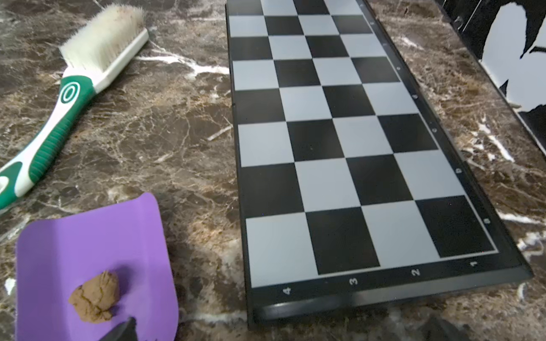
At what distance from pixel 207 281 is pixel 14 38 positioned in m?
0.29

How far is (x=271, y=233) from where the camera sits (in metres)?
0.15

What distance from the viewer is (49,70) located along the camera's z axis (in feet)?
0.82

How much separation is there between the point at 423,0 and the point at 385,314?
0.39 m

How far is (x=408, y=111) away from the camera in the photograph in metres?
0.20

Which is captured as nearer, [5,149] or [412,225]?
[412,225]

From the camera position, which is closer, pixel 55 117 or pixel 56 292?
pixel 56 292

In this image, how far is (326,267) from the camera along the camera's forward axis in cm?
13.9

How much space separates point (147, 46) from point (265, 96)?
6.00 inches

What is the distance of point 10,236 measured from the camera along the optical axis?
16.6 centimetres

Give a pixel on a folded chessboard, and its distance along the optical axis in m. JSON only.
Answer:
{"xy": [349, 139], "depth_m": 0.187}

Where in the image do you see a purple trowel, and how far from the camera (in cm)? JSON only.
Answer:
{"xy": [63, 254], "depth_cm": 14.8}

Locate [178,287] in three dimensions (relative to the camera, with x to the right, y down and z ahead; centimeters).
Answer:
(-5.1, 6.0, 15.6)

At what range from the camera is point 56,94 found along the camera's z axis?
0.770 ft

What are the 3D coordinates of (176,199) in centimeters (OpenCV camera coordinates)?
(-6.3, 1.8, 18.7)

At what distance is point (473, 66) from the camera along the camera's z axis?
300 millimetres

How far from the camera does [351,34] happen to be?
0.850 feet

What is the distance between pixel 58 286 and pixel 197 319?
0.07 metres

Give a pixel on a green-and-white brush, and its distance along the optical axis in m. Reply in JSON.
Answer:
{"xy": [68, 99], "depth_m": 0.212}
